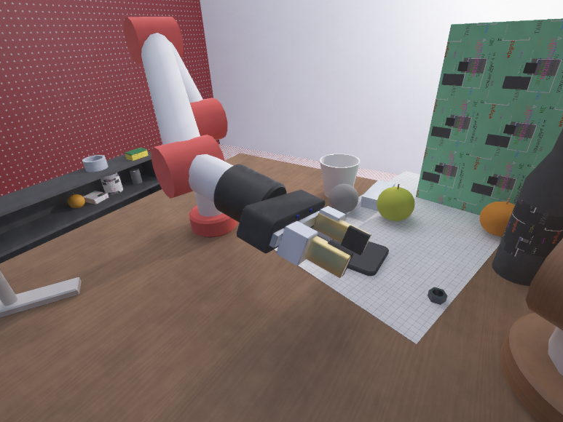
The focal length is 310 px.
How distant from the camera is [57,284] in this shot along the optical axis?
0.438 m

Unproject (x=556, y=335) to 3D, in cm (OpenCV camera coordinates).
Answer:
(25.8, 11.7, 28.9)

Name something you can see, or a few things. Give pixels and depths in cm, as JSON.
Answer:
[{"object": "nut", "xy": [438, 292], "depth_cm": 40.6}, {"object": "box", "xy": [495, 110], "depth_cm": 50.0}, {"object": "ball", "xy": [344, 198], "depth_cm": 56.9}, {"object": "cup", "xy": [338, 173], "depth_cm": 61.4}]

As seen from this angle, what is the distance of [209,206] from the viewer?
1.750ft

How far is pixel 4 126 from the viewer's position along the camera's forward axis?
215.9 cm

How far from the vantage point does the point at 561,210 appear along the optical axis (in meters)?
0.361

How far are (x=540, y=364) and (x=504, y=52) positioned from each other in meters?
0.432

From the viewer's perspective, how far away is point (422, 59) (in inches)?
97.50

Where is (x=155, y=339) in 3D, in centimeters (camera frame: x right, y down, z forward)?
(-15.1, 15.4, 36.5)

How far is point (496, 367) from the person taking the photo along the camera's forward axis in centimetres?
32.0

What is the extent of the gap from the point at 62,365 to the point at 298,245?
0.991 feet

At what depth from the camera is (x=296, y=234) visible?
0.275 metres

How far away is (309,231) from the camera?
285 mm

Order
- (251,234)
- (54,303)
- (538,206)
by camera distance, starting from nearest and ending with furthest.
1. (251,234)
2. (538,206)
3. (54,303)

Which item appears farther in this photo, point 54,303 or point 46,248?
point 46,248

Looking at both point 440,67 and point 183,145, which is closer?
point 183,145

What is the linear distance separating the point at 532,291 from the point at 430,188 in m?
0.382

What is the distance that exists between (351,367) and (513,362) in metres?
0.153
